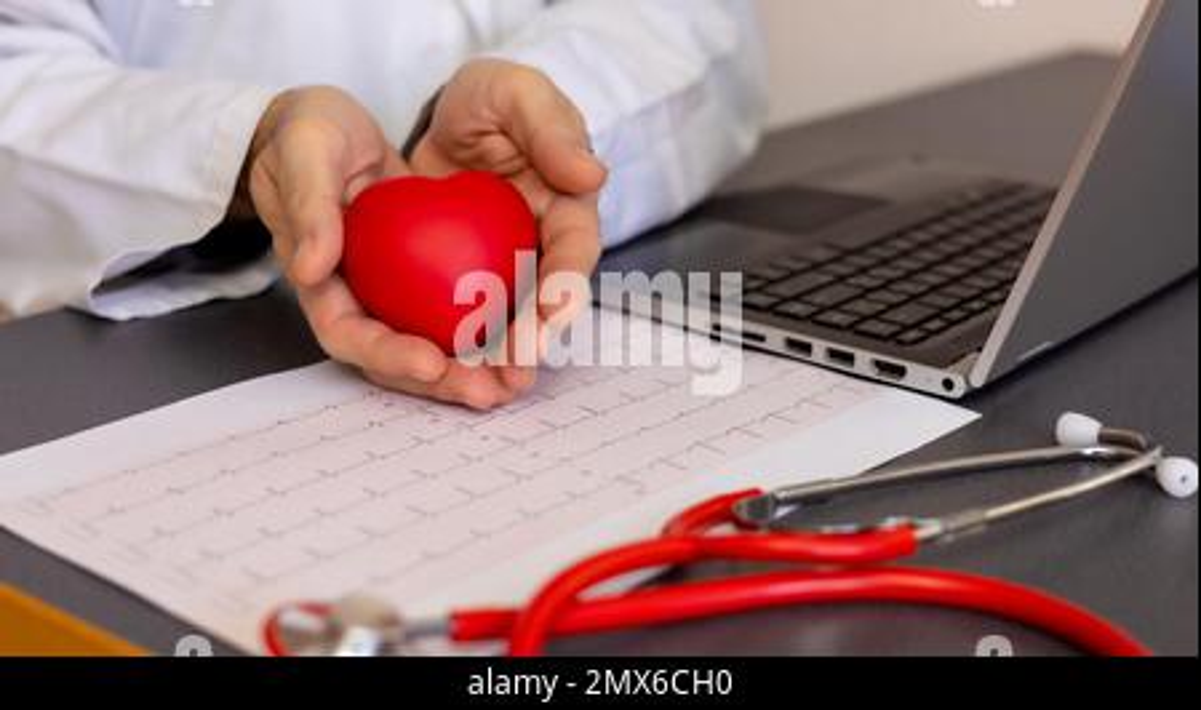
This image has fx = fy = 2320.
The red heart located at x=436, y=249 width? Answer in m. Just the number.

0.095

If I'm looking through this camera, how far away is the red heart located at x=436, y=249? Answer in m. Just the number.

1.115

